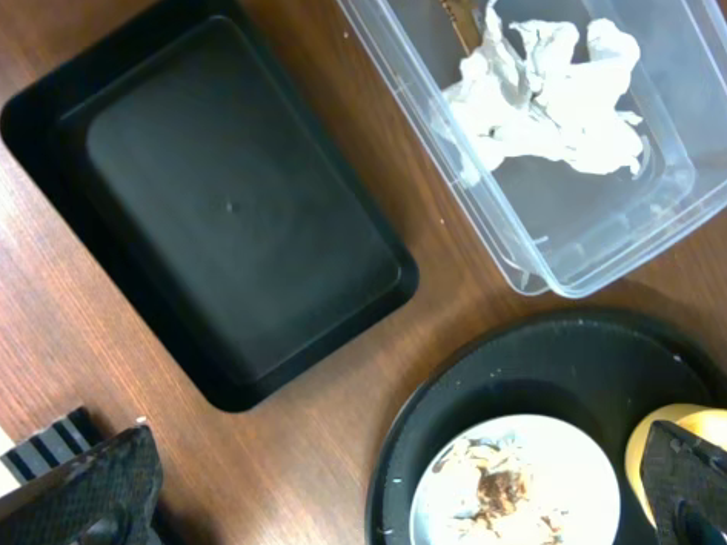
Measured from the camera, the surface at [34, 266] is 0.406 m away.
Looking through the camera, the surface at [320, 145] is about 0.400 m away.
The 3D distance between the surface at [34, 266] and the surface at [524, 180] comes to 0.395 m.
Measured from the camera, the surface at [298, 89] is 0.387 m away.
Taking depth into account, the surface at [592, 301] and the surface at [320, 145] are 0.268 m apart.
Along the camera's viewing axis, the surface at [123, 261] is 0.403 m out.
